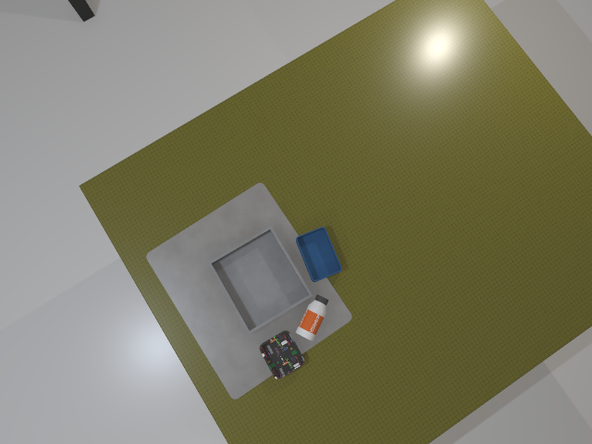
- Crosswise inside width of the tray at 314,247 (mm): 68 millimetres
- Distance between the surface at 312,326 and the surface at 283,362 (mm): 109 millimetres
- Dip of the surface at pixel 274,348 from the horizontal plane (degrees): 0°
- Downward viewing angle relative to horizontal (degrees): 79°
